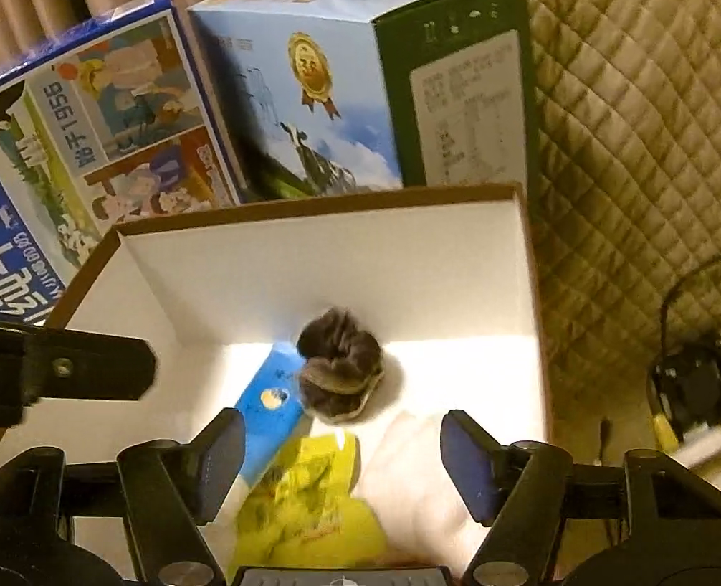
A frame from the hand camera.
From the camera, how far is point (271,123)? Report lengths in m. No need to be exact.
Roughly 0.41 metres.
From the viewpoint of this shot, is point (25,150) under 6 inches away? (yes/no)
No.
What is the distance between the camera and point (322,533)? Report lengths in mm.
Roughly 239 millimetres.
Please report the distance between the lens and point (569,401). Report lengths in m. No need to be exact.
Roughly 0.64 metres.
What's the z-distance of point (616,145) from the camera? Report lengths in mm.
Roughly 432 millimetres.
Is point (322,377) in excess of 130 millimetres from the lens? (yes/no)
Yes.
